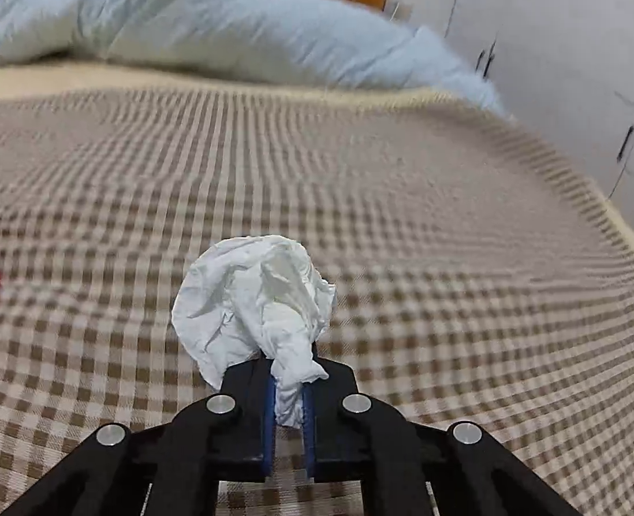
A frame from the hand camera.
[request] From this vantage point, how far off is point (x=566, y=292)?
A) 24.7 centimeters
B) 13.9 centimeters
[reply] A)
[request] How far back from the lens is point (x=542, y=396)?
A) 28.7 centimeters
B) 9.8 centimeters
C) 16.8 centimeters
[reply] C)
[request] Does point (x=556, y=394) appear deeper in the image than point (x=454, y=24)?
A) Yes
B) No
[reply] B)
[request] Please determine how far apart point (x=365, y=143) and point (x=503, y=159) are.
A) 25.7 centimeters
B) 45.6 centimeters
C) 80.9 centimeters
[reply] A)
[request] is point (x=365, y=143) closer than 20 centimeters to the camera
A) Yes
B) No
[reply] B)
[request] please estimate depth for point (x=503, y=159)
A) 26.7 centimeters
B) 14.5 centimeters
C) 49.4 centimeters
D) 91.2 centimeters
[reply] C)
